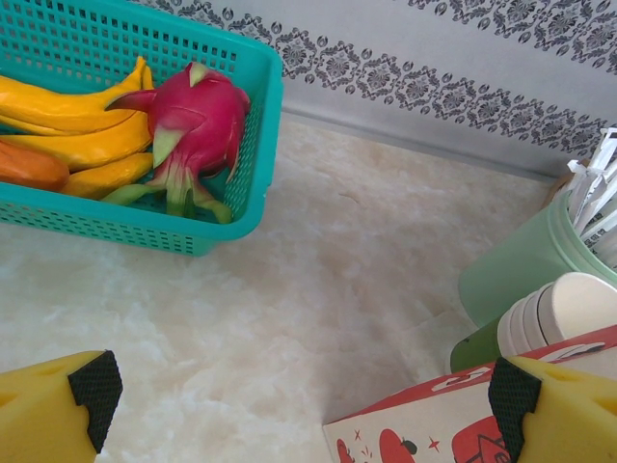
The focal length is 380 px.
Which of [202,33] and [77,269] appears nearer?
[77,269]

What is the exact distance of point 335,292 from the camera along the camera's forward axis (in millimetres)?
404

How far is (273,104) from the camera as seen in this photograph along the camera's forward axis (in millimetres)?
373

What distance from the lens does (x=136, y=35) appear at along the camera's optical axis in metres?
0.405

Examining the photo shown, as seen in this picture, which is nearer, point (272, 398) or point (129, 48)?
point (272, 398)

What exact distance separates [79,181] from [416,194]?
1.320 ft

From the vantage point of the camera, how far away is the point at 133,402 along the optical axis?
299mm

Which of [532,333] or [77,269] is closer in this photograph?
[532,333]

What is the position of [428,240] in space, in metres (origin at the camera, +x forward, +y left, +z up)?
(0.481, -0.160, -0.008)

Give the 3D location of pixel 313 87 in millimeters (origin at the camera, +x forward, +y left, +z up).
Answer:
(531, -16, 207)

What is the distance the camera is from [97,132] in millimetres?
373

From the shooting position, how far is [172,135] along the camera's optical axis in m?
0.331

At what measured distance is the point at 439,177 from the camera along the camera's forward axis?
553 millimetres

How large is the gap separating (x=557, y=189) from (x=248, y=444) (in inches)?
22.73

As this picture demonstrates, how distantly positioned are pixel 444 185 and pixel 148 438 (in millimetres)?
473

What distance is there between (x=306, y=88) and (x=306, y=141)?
0.265 ft

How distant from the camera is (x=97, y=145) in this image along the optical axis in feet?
1.216

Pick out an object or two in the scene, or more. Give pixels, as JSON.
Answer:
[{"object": "green fruit basket", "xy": [192, 236]}]
